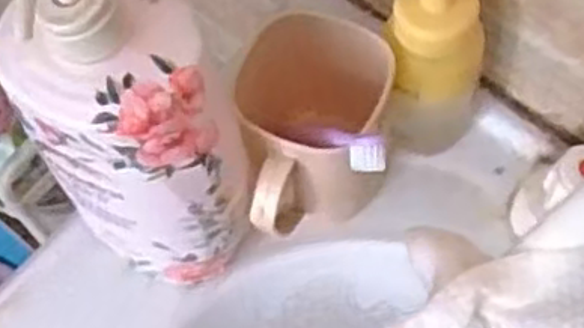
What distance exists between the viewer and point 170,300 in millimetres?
590

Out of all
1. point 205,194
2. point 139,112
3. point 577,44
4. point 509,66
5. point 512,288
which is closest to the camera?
point 512,288

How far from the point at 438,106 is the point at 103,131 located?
228 mm

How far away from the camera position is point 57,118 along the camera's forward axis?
40.9 cm

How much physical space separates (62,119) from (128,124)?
3.1cm

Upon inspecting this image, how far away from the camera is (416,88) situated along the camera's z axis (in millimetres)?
534

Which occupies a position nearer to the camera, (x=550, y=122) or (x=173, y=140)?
(x=173, y=140)

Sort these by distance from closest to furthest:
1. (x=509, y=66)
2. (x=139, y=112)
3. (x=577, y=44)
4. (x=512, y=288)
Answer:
1. (x=512, y=288)
2. (x=139, y=112)
3. (x=577, y=44)
4. (x=509, y=66)

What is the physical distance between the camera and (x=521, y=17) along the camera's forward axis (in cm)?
55.3

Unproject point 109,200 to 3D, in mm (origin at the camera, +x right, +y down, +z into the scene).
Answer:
(-91, 18, 476)

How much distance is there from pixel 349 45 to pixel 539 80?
0.126 metres

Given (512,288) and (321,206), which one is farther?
(321,206)

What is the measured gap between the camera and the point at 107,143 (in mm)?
409

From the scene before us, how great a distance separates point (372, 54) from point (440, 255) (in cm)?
23.2

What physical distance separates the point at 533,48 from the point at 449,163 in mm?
90

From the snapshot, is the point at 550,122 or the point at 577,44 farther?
the point at 550,122

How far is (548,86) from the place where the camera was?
587 mm

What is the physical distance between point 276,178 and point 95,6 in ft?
0.543

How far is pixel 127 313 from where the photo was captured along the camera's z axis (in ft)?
1.923

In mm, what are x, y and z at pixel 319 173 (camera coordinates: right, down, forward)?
(16, 6, 549)

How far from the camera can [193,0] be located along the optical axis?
0.860 m

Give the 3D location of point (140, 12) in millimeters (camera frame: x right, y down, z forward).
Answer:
(-65, -65, 416)

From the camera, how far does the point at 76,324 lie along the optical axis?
58.3 cm
